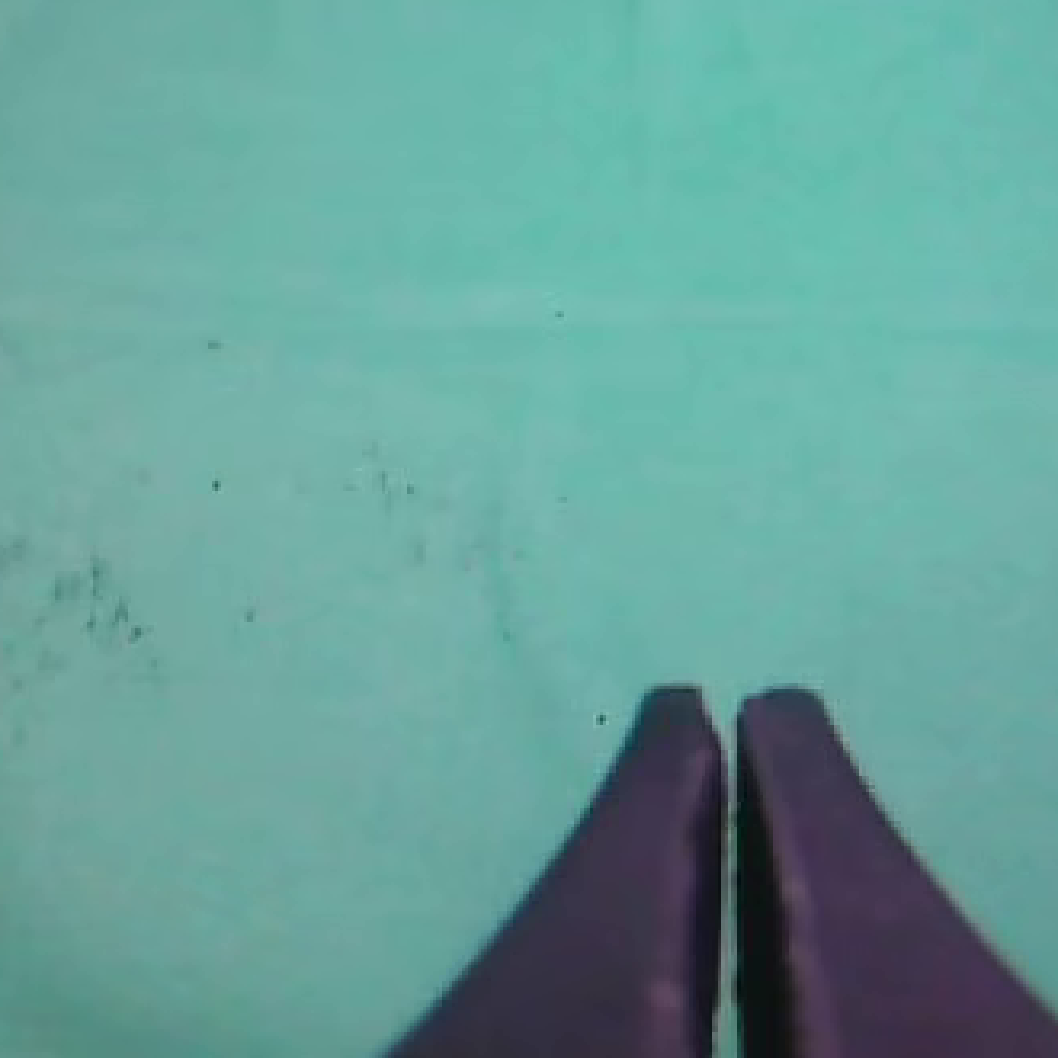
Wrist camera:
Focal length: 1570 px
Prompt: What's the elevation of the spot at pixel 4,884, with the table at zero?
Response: It's 0.0 in up.

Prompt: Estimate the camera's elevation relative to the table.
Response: The camera is at 9.5 in.

